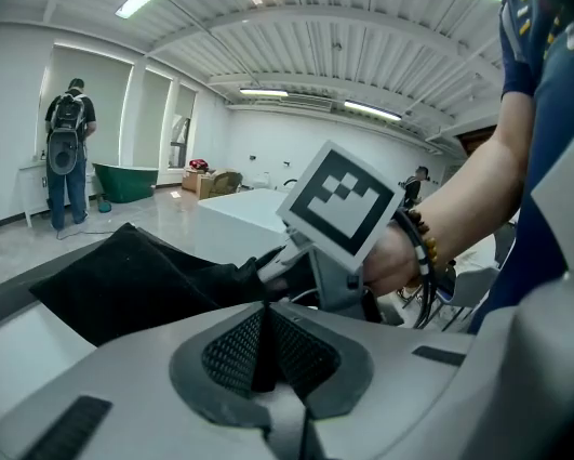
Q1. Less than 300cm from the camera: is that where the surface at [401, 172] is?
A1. No

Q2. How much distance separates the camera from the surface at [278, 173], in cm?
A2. 506.5cm

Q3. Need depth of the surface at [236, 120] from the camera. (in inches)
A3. 185.8in

